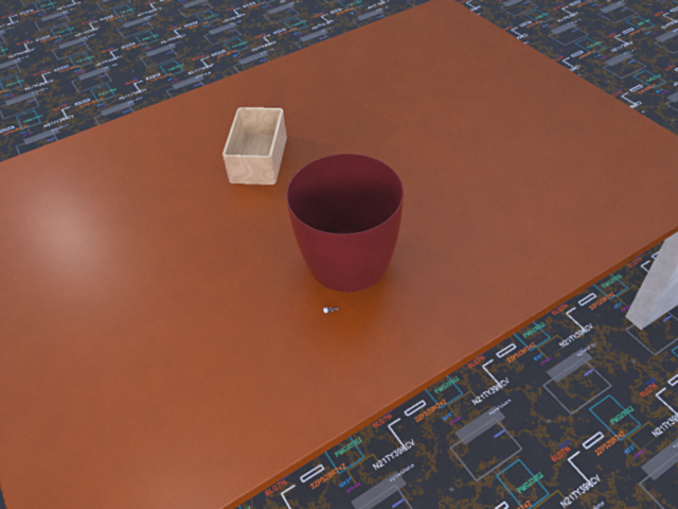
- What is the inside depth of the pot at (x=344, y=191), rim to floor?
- 187 millimetres
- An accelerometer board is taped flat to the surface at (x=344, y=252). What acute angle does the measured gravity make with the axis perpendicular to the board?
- 87 degrees
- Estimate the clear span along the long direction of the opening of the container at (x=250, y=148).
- 169 millimetres
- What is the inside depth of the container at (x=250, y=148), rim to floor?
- 75 millimetres
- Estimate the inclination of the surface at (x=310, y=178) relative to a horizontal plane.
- 88 degrees
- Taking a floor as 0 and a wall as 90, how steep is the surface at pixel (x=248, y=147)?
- 0 degrees
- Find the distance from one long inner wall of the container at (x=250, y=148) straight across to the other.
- 100 millimetres
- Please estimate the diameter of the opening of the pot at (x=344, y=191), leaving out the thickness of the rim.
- 208 millimetres
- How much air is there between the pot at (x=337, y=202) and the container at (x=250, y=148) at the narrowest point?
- 190 millimetres
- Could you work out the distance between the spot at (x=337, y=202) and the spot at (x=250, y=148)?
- 347 millimetres
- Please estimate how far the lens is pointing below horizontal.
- 49 degrees
